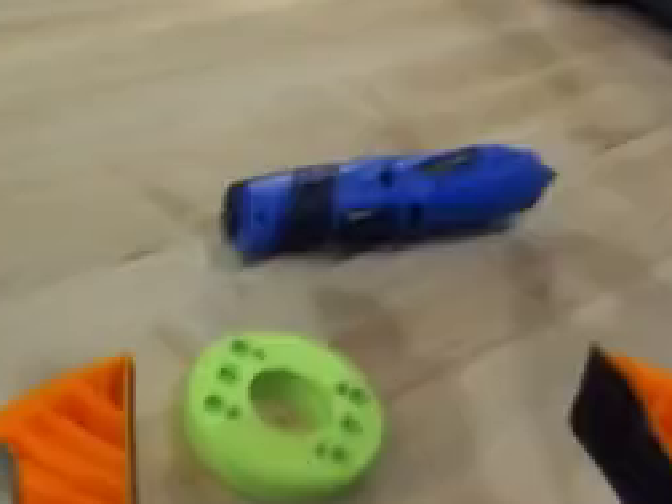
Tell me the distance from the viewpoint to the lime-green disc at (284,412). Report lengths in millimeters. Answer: 438 millimeters or so.
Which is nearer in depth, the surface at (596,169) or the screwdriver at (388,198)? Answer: Going with the screwdriver at (388,198).
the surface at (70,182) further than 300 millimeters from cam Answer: yes
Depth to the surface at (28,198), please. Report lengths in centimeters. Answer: I'd say 49.5 centimeters.
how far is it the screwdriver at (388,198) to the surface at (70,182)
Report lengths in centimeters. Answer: Close to 17.0 centimeters.
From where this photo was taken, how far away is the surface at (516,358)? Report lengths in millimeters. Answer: Close to 529 millimeters.
